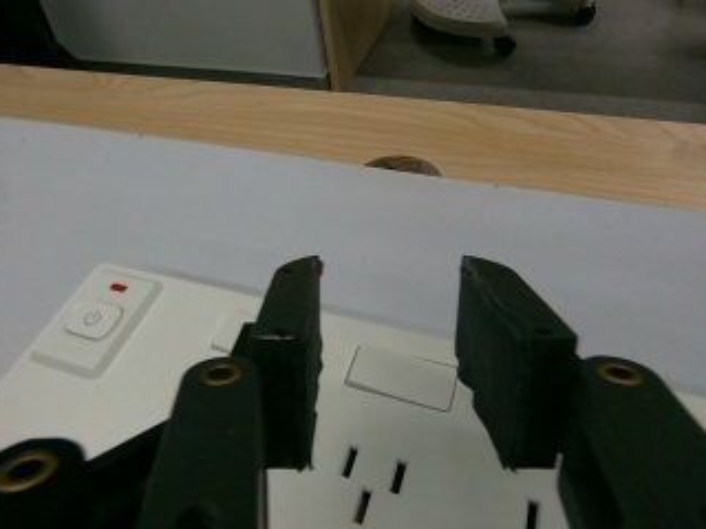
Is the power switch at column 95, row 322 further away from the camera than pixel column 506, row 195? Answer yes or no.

No

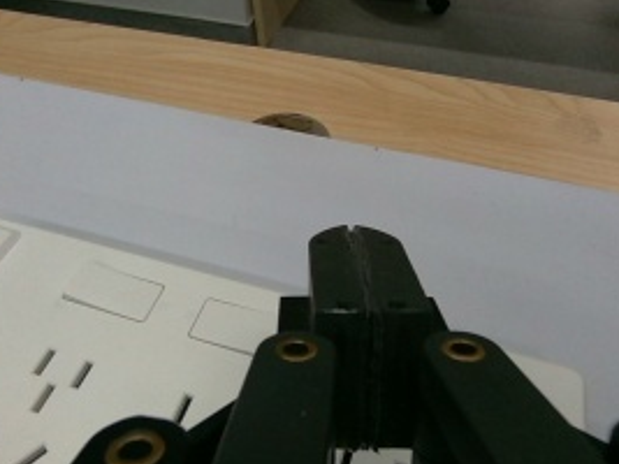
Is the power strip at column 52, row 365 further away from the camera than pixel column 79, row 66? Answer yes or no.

No

